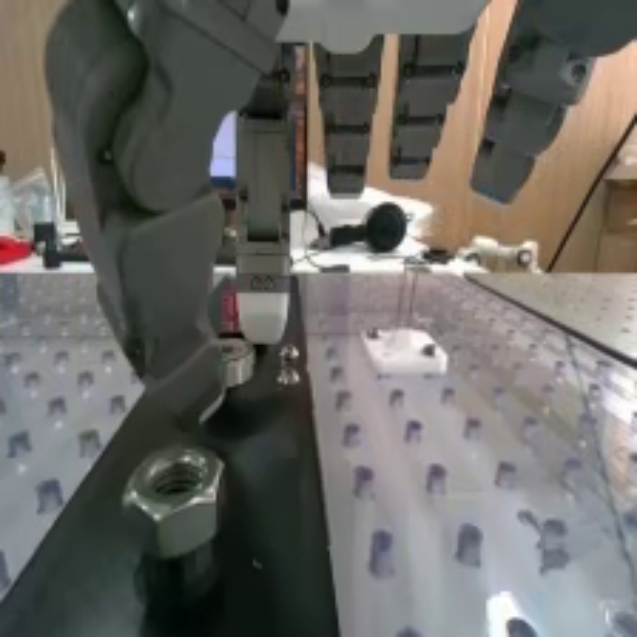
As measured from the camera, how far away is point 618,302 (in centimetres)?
33.7

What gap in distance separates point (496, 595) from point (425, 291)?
279 mm

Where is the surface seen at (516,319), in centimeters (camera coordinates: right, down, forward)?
(14.1, 0.2, 28.3)

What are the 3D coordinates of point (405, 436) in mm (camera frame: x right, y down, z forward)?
(31, 34, 148)

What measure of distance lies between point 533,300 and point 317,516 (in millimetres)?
313

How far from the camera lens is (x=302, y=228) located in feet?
3.78

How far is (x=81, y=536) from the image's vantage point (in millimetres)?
91

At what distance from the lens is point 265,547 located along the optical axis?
0.295ft

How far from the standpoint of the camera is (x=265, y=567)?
0.280 feet

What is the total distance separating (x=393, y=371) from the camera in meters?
0.19

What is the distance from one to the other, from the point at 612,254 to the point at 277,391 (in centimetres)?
328.6

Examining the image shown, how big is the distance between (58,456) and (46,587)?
6.5 cm

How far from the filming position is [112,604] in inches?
3.03

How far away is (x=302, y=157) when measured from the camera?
100.0cm

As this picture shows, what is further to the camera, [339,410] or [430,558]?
[339,410]

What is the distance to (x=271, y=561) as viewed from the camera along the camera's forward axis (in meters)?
0.09

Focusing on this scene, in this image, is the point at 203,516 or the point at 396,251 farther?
the point at 396,251

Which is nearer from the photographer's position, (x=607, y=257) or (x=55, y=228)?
(x=55, y=228)

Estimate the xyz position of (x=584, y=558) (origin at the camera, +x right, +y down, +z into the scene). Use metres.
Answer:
(0.068, 0.047, 0.100)

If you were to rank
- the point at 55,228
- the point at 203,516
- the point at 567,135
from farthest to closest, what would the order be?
the point at 567,135, the point at 55,228, the point at 203,516

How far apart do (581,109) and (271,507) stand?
332.4cm

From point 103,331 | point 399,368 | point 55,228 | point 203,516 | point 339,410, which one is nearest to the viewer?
point 203,516

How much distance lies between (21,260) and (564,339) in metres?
1.02
